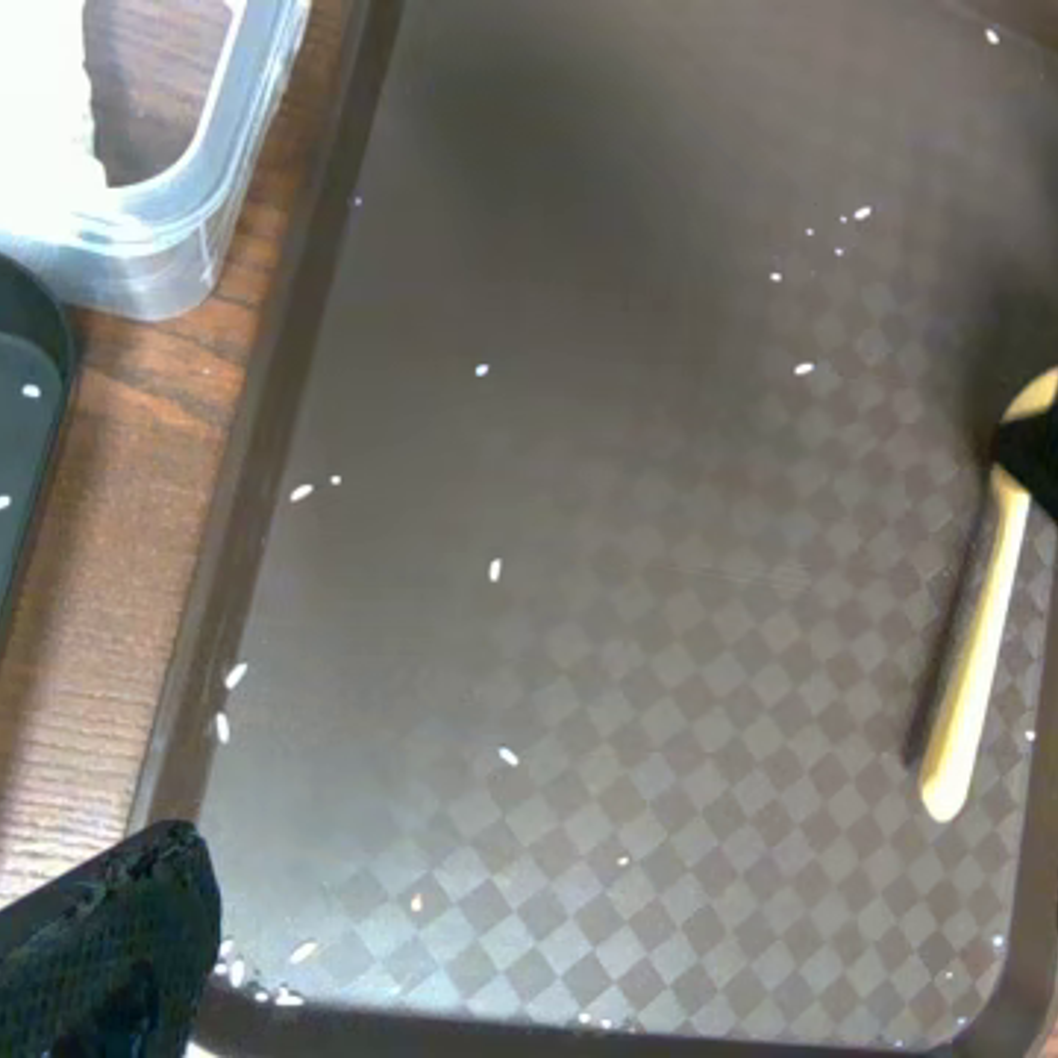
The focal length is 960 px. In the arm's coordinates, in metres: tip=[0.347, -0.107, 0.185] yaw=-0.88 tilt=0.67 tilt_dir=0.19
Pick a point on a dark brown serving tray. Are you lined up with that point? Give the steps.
Dark brown serving tray: at (712, 239)
Going straight down, the gripper lands at: (384, 724)
Offset right in the image ≈ 0.102 m
Offset up in the image ≈ 0.160 m
Image right, in the arm's axes = (cos(yaw), sin(yaw)) = (cos(-0.88), sin(-0.88)) = (0.637, -0.771)
Image up, in the arm's axes = (-sin(yaw), cos(yaw)) = (0.771, 0.637)
Move = offset right · image right + offset up · image up = 0.102 · (0.637, -0.771) + 0.160 · (0.771, 0.637) = (0.188, 0.023) m
Goal = tip + move = (0.347, -0.107) + (0.188, 0.023) = (0.535, -0.084) m
Distance to move = √(0.188² + 0.023²) = 0.189 m
Lined up (within 0.02 m)? 0.189 ≥ 0.02, so no
